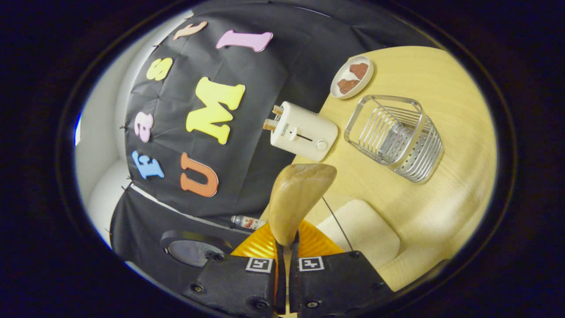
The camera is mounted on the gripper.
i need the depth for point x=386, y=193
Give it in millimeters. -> 181 mm
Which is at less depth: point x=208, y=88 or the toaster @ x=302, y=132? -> The toaster @ x=302, y=132
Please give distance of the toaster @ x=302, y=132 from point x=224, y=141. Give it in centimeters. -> 52.8 cm
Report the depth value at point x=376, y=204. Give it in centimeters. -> 19.2 cm
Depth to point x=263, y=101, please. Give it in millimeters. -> 633 mm
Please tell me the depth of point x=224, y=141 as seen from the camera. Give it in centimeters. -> 72.4 cm
